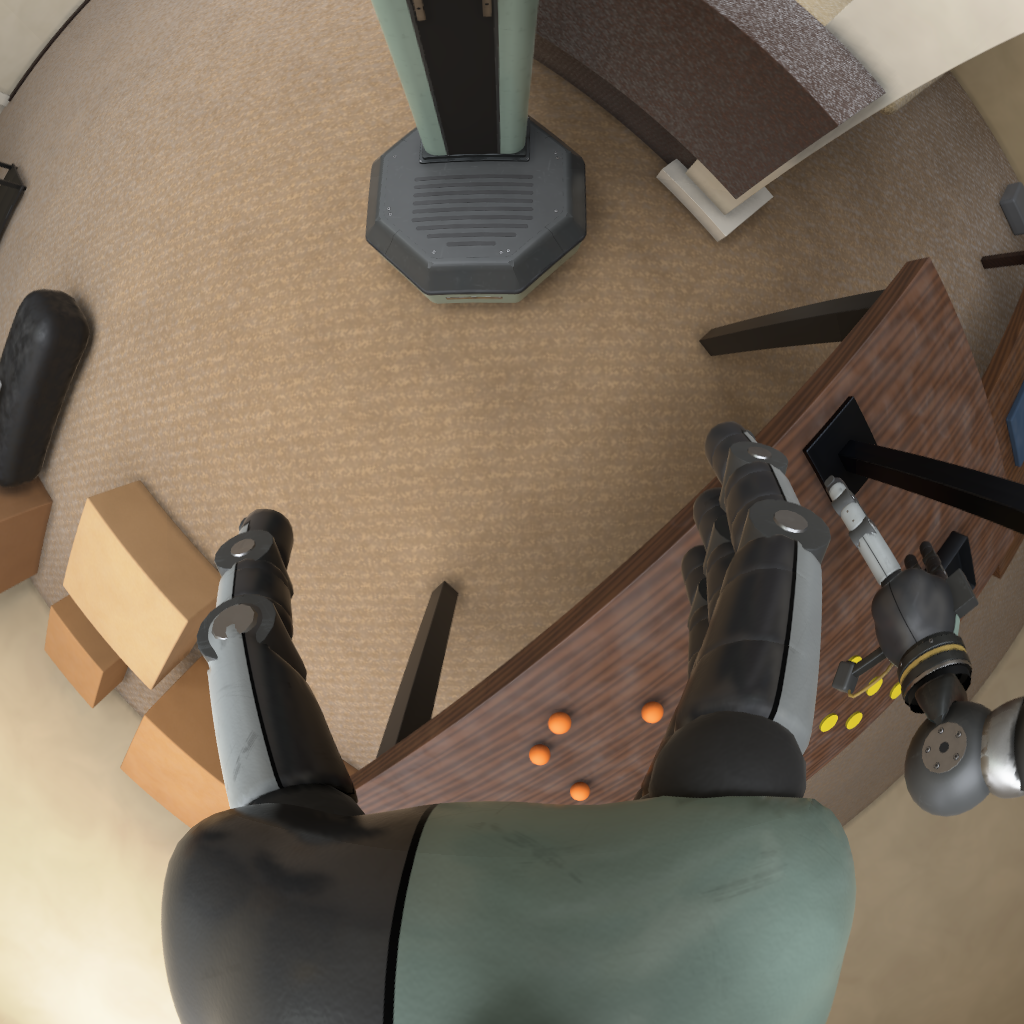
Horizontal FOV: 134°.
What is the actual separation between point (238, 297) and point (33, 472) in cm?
131.0

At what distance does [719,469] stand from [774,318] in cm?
92.6

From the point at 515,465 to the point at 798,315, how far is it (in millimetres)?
819

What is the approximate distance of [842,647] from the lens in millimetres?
489

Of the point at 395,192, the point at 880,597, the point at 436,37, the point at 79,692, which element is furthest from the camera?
the point at 79,692

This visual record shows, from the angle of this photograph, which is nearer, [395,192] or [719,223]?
[395,192]

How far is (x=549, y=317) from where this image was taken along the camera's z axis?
3.657 feet

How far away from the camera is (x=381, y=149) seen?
0.957 m

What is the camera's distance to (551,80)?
893mm

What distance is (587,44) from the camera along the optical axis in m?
0.489

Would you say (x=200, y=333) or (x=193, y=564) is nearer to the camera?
(x=200, y=333)

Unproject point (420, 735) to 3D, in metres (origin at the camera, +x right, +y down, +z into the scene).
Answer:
(-0.125, 0.305, 0.538)

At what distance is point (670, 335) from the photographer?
1.127 metres

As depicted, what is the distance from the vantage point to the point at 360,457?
1.209m

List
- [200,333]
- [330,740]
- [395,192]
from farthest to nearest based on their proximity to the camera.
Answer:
[200,333], [395,192], [330,740]

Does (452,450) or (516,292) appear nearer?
(516,292)

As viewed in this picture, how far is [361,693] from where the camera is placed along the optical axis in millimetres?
1428

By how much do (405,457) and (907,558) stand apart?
1156mm

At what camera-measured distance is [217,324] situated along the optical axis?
1.083 metres

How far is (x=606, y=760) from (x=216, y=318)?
1530 mm

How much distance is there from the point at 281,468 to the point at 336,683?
0.783 m

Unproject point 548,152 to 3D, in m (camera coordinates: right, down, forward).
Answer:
(0.084, -0.824, 0.769)

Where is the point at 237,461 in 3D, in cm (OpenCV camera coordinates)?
(-87.1, -16.0, 120.1)
